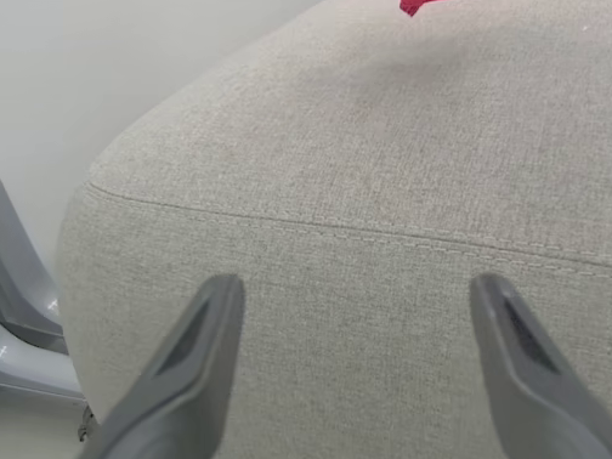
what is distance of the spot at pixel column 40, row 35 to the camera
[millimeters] The depth is 667 millimeters.
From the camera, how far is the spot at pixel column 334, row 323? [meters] It's 0.276 meters away.
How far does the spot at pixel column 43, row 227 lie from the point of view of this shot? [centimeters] Estimated at 70.7 centimeters.
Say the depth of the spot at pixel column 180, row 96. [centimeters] 42.5 centimeters.
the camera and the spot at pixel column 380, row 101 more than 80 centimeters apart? Nope
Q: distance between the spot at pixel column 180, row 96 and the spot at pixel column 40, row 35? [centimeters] That's roughly 33.1 centimeters.
